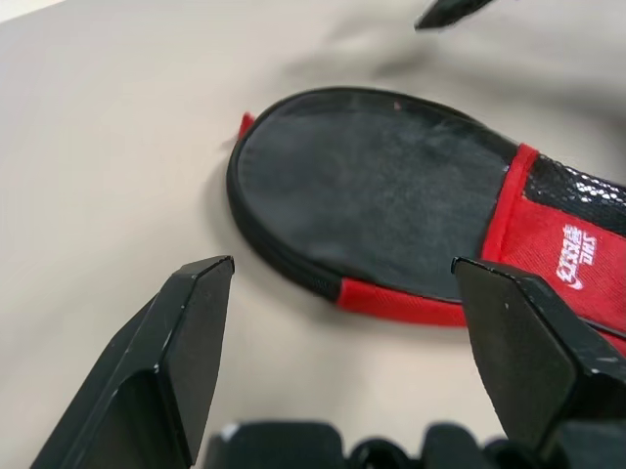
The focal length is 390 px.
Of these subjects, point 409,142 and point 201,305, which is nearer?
point 201,305

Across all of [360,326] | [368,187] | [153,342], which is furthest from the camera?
[368,187]

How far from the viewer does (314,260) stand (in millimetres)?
184

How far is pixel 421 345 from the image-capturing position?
0.17m

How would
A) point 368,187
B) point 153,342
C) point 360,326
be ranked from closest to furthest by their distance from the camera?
point 153,342, point 360,326, point 368,187

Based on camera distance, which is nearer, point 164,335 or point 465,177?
point 164,335

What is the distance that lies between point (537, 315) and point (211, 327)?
63mm

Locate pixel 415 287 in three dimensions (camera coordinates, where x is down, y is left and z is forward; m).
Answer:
(0.023, -0.047, 0.174)

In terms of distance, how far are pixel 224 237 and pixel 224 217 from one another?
15mm

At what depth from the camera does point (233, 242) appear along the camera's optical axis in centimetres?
20.2

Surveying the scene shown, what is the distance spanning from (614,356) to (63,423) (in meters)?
0.08

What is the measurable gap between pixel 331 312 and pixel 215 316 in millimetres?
98

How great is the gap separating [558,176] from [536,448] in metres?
0.21

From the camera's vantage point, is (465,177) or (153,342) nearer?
(153,342)

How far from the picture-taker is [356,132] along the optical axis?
0.834 ft

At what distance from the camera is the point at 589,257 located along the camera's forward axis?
0.19 metres

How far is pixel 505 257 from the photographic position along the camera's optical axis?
0.612ft

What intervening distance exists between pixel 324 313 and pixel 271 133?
0.13m

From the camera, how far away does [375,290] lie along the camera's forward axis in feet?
0.56

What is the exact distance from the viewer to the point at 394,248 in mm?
191

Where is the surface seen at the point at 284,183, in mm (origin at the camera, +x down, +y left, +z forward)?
(-30, 15, 220)

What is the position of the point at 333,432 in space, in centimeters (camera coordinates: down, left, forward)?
(2.9, -0.3, 5.6)

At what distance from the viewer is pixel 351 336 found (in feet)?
0.55
